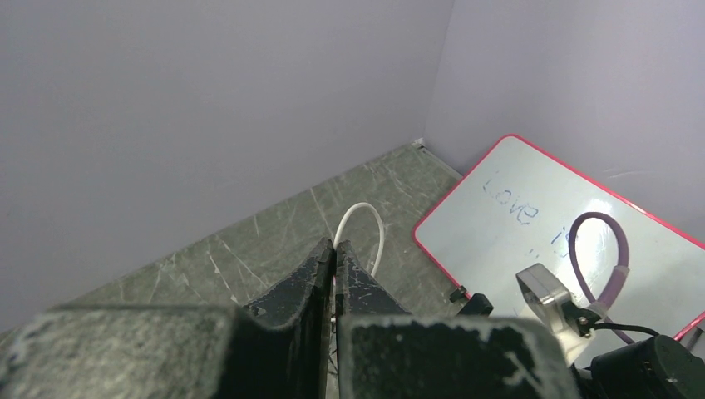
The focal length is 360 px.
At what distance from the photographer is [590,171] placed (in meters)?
0.70

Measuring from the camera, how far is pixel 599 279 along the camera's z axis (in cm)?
55.8

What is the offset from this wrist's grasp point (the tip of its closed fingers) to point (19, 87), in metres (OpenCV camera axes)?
(-0.392, -0.154, 0.277)

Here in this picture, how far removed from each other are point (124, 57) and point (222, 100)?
153 millimetres

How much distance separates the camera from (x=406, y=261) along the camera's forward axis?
0.74 metres

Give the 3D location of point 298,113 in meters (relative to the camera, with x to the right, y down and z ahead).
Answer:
(-0.104, -0.175, 0.710)

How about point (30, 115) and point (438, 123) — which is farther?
point (438, 123)

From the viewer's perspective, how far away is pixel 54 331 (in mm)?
33

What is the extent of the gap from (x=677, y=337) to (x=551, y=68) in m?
0.48

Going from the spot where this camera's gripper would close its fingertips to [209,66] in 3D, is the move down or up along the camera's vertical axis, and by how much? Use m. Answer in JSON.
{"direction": "up", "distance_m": 0.225}

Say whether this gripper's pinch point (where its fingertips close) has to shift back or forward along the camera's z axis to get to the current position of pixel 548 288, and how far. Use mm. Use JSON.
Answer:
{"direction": "forward", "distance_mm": 131}

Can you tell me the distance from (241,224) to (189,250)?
11.5 cm

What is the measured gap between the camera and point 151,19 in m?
0.46

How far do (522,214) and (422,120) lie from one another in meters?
0.43

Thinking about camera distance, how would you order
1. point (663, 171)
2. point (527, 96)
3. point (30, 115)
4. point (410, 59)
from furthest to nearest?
point (410, 59) → point (527, 96) → point (663, 171) → point (30, 115)

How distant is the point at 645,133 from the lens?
59.8 centimetres

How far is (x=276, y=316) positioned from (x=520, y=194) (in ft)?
2.26

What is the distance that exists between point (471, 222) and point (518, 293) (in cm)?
15.8

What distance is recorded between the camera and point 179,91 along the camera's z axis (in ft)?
1.78

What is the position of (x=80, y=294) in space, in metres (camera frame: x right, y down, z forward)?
(-0.499, 0.171, 0.652)

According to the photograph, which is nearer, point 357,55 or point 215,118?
point 215,118

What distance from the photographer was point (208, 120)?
0.60 m

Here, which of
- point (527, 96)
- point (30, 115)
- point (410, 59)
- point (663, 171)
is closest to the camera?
point (30, 115)

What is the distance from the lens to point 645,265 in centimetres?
53.2

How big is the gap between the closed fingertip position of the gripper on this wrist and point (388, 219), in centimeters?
67.0

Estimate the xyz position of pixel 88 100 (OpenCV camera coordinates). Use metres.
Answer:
(-0.355, -0.136, 0.478)

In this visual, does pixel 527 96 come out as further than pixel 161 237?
Yes
